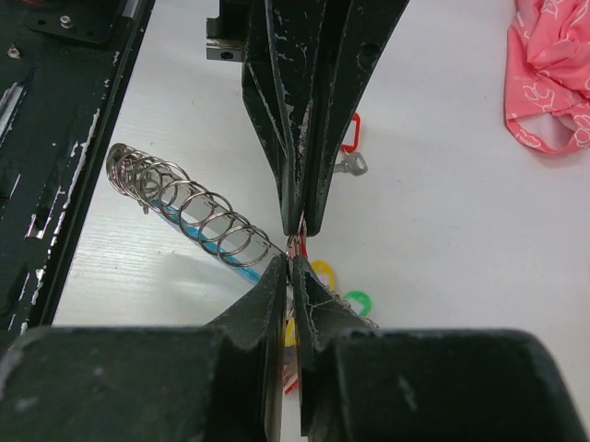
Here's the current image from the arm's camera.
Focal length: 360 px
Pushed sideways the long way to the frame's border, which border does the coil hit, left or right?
Right
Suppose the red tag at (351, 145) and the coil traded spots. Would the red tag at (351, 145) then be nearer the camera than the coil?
Yes
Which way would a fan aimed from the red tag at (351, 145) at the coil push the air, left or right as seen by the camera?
Left
